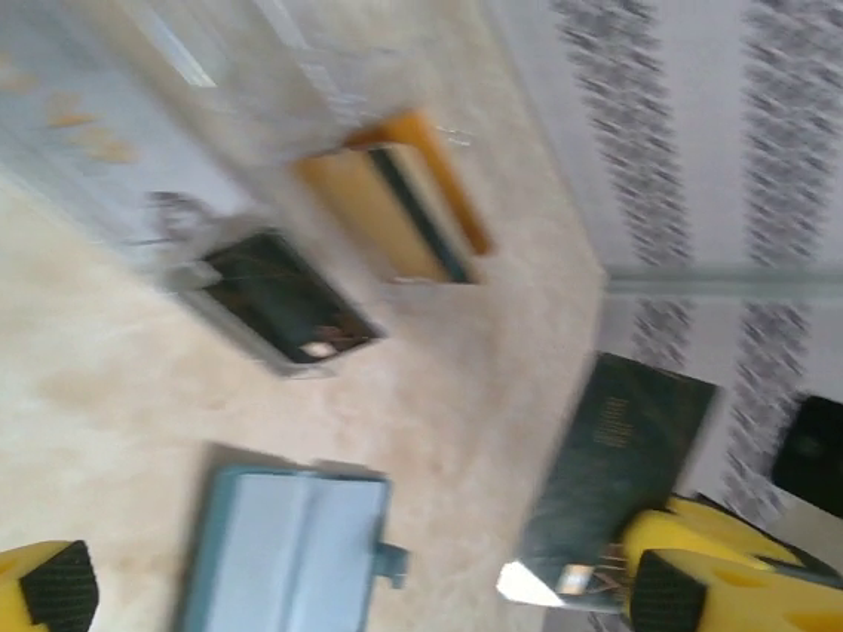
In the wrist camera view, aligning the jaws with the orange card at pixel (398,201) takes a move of 0.013 metres right and 0.029 metres up.
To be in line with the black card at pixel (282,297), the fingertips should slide 0.034 metres left.
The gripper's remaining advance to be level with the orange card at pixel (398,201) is 0.157 metres.
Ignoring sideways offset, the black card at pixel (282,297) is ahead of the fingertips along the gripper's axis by 0.164 metres.
